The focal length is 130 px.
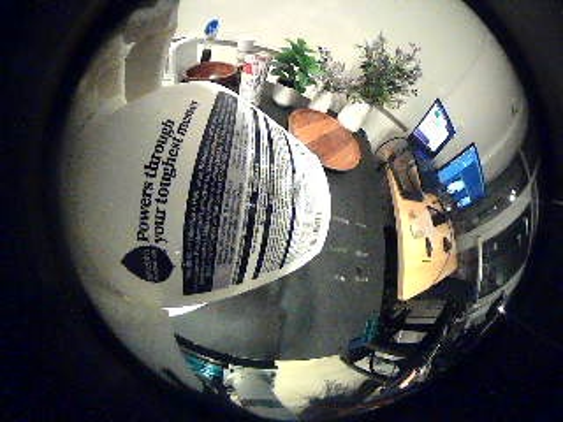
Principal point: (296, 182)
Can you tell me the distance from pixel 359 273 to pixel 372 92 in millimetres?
508

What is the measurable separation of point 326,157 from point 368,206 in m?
0.203

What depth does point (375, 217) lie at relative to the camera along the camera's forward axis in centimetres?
36.8

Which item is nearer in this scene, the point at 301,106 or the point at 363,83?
the point at 363,83

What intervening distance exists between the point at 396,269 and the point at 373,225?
729mm

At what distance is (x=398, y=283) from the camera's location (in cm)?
31.5

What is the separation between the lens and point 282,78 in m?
0.368

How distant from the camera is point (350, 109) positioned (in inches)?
17.20

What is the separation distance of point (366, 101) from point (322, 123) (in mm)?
172

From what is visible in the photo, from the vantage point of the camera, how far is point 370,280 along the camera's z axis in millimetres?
260

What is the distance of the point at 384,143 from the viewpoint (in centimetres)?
54.4

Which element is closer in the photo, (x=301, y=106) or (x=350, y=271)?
(x=350, y=271)

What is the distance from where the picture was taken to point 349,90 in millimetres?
384

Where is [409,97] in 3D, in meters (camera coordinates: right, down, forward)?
(0.543, -0.409, 0.462)

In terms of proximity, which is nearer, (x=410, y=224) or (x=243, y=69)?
(x=243, y=69)

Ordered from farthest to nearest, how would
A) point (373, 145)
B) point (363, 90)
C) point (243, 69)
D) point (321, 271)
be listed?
point (373, 145) → point (363, 90) → point (243, 69) → point (321, 271)

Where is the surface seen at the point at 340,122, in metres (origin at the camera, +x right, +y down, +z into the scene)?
(0.159, -0.227, 0.485)

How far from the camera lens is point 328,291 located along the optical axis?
22.1 centimetres

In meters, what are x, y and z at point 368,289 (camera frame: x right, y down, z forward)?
(0.173, 0.278, 0.246)

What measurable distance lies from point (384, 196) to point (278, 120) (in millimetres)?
787

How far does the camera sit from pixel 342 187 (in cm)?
37.3

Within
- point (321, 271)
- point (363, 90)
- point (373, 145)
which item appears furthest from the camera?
point (373, 145)

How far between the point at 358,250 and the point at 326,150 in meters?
0.284
